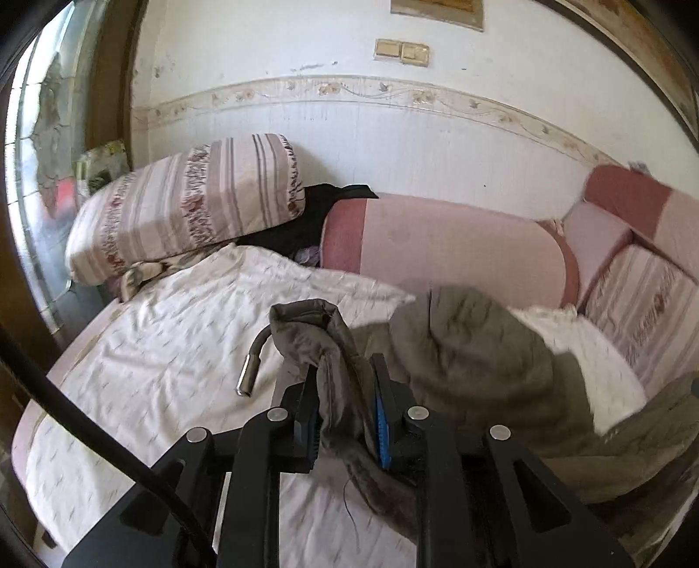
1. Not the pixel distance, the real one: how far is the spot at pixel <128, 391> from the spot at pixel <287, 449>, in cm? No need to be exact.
It comes to 44 centimeters.
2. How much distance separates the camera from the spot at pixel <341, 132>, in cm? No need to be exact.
That's 75 centimeters.
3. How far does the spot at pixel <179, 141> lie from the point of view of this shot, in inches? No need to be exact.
Roughly 30 inches.
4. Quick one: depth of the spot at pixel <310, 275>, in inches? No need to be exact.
The spot at pixel <310, 275> sits about 25 inches away.
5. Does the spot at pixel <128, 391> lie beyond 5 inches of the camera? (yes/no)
Yes.
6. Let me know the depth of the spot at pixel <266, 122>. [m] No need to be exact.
Looks like 0.74 meters.
